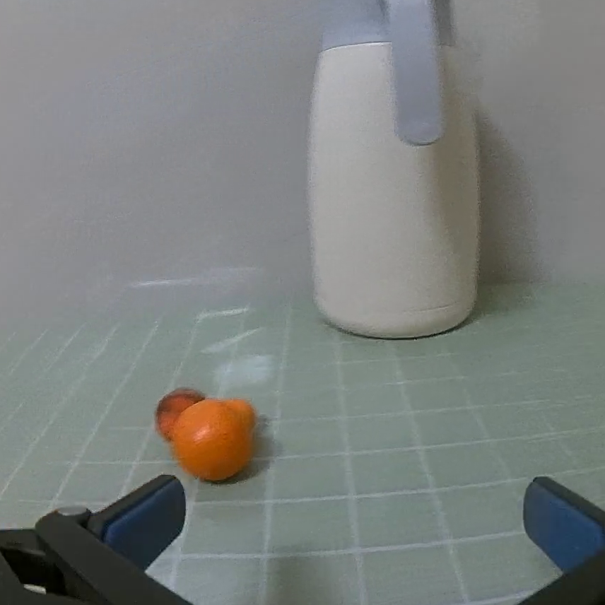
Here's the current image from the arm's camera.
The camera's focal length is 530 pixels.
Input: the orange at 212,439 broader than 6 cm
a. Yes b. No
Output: b
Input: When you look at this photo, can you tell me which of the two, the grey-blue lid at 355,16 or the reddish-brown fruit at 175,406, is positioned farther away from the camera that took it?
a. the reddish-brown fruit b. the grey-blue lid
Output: b
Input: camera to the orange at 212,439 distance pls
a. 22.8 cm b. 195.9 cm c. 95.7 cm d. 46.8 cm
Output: a
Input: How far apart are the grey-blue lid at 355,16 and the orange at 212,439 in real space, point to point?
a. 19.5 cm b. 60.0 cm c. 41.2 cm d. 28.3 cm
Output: d
